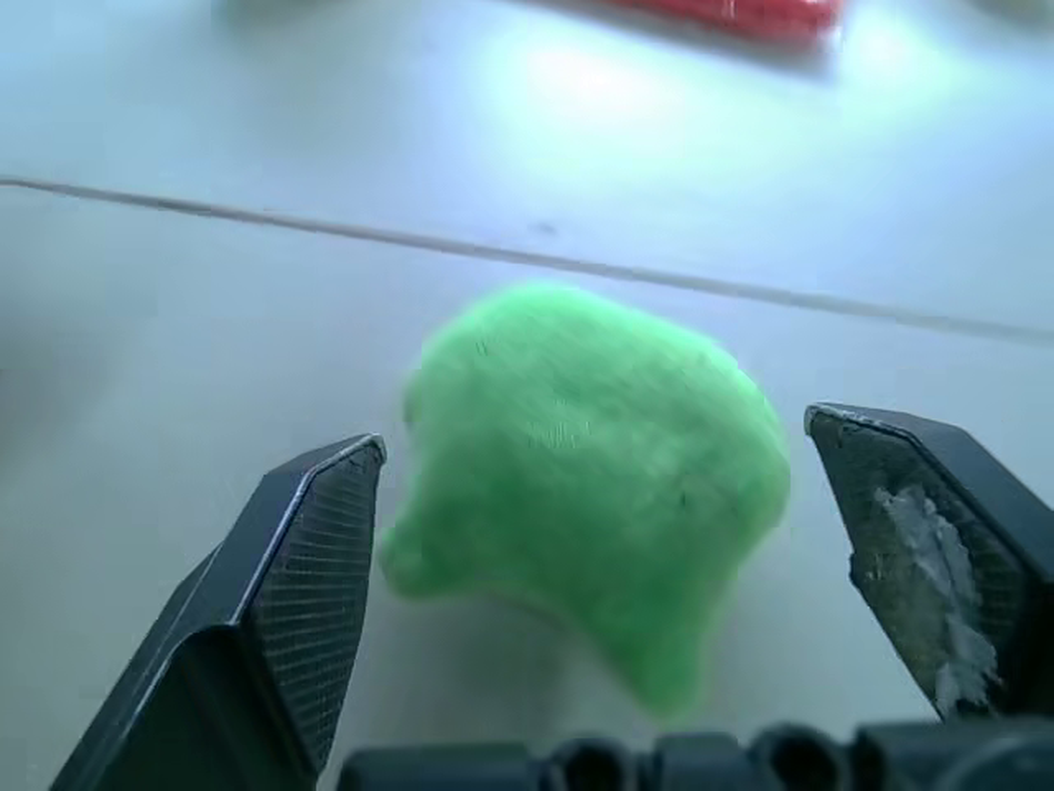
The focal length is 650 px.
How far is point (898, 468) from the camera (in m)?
0.078
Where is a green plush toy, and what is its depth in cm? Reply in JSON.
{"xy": [593, 454], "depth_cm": 11.1}
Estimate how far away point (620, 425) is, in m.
0.117
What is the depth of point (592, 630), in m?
0.108
